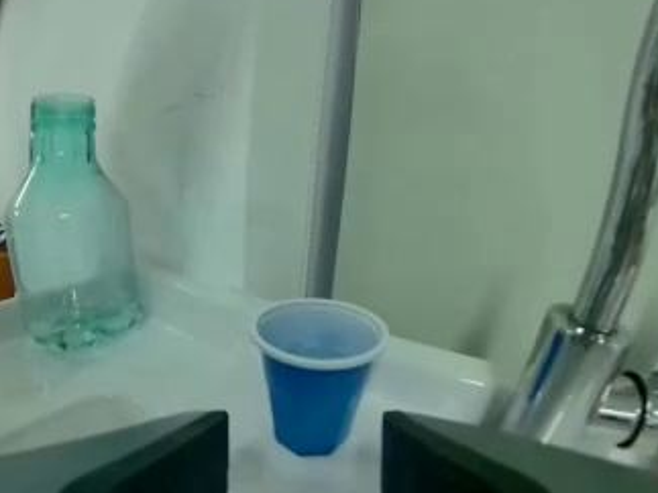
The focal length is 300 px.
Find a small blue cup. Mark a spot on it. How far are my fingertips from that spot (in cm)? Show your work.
Where the fingertips would meet: at (279, 401), depth ≈ 10.7 cm
Small blue cup: at (316, 377), depth ≈ 14.8 cm
Ahead = object depth − fingertip depth = 14.8 − 10.7 = 4.1 cm
Right of the fingertips ≈ 1.6 cm
Down from the fingertips ≈ 0.8 cm
Distance = √(ahead² + right² + down²) = √(4.1² + 1.6² + 0.8²) = 4.5 cm
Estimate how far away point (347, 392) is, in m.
0.153
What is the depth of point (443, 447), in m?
0.068
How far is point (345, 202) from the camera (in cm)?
36.8
